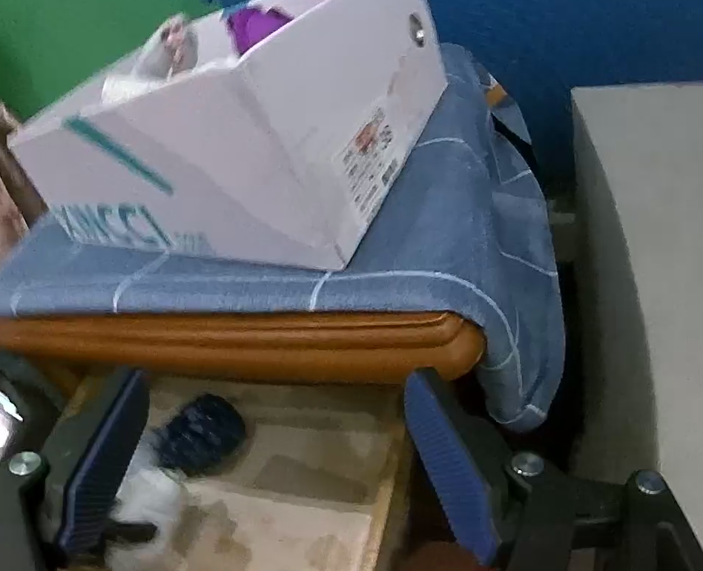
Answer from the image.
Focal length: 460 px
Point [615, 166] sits 27.3 centimetres from the camera.
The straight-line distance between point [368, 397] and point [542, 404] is 19.1 centimetres.
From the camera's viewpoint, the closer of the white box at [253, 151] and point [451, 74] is the white box at [253, 151].
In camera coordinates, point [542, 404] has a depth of 28.4 centimetres.
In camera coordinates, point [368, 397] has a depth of 43.5 centimetres.
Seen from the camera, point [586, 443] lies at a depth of 32.3 centimetres.
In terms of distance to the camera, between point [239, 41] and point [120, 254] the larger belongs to point [120, 254].
